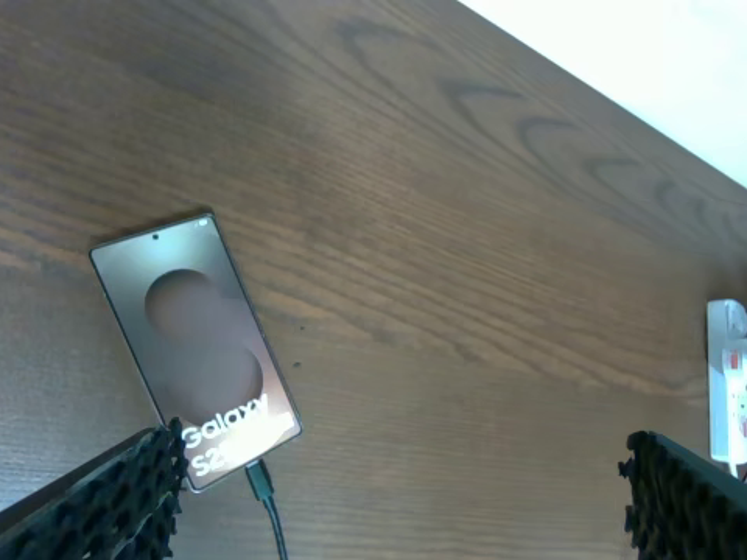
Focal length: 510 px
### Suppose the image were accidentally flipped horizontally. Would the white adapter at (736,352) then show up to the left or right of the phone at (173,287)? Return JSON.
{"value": "left"}

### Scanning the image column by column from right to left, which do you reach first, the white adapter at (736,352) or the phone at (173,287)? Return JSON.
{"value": "the white adapter"}

